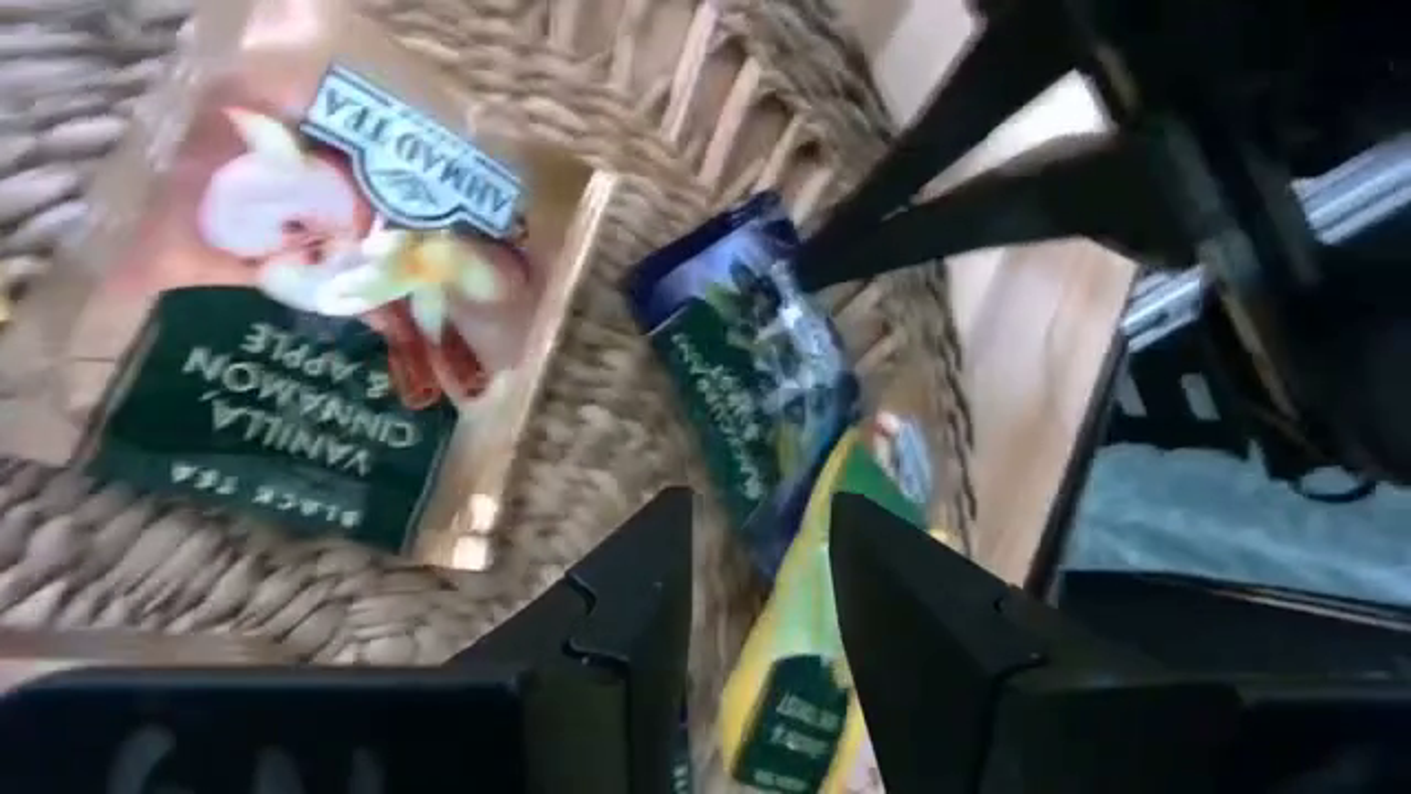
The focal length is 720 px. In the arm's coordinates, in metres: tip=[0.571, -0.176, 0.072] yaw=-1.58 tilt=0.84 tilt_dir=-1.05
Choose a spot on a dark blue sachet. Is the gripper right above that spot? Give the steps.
Dark blue sachet: pixel (739, 356)
Spot straight below the gripper: (632, 510)
Gap right in the picture ~ 0.025 m
Gap up in the picture ~ 0.030 m
Picture right, in the arm's axes = (cos(yaw), sin(yaw)) = (cos(-1.58), sin(-1.58)) = (-0.009, -1.000)
Picture up, in the arm's axes = (-sin(yaw), cos(yaw)) = (1.000, -0.009)
Move = gap right * picture right + gap up * picture up = 0.025 * (-0.009, -1.000) + 0.030 * (1.000, -0.009) = (0.030, -0.025) m
New position = tip + move = (0.571, -0.176) + (0.030, -0.025) = (0.601, -0.201) m
Length of the move = sqrt(0.030**2 + (-0.025)**2) = 0.039 m
Lined up (within 0.02 m)? 0.039 >= 0.02, so no
